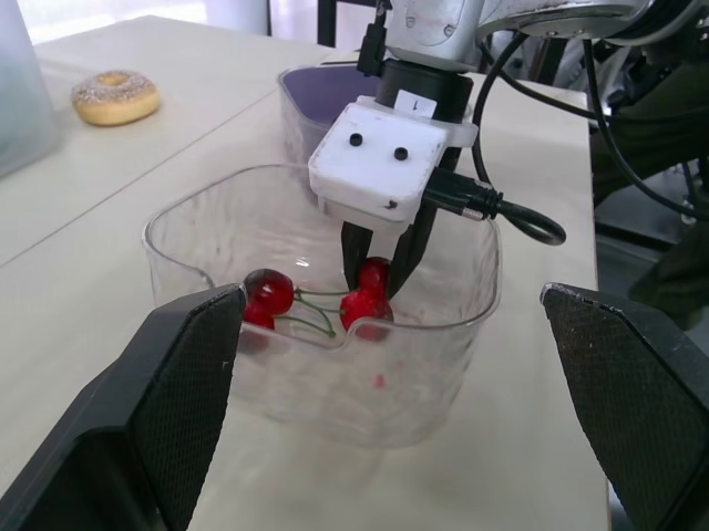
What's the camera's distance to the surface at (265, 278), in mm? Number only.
242
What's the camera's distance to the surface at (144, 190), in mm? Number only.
374
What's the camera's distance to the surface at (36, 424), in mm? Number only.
211
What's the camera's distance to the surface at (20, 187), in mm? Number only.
366
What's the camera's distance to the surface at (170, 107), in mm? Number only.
505
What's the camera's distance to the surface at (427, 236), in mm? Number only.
230
